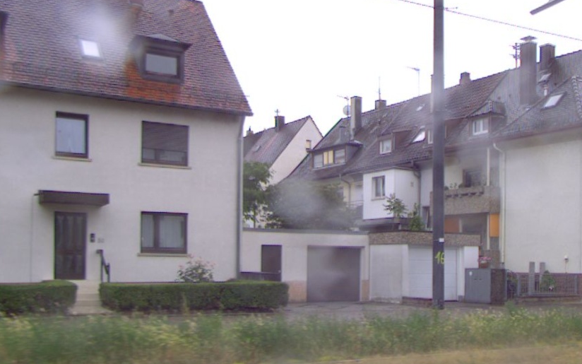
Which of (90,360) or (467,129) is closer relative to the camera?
(90,360)

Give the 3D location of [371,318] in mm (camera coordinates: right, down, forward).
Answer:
(1488, 2388, 12461)

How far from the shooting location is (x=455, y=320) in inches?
535

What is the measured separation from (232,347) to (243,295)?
960cm

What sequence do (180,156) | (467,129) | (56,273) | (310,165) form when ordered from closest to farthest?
(56,273)
(180,156)
(467,129)
(310,165)

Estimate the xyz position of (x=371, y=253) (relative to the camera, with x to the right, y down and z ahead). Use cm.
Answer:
(317, 268, 2681)

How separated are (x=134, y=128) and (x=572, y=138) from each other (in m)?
17.0

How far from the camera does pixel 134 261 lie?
22.5 m

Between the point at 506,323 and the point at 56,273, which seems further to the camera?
the point at 56,273

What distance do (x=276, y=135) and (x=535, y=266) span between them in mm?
32281

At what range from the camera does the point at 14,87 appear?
21.4 metres

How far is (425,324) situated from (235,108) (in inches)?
487

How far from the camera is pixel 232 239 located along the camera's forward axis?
23974 mm

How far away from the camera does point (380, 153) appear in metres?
40.0

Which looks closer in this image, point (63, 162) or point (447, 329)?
point (447, 329)

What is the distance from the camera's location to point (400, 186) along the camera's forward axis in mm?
36827

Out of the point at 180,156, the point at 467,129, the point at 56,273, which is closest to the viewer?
the point at 56,273

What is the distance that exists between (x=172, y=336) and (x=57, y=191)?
37.7 feet

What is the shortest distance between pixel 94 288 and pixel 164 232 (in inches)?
131

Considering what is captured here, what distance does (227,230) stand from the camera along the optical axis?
78.5 feet

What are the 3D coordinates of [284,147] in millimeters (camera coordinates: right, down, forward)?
(-349, -2573, 55625)

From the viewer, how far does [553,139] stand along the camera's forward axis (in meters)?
28.4

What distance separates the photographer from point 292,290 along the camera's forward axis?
2542 cm
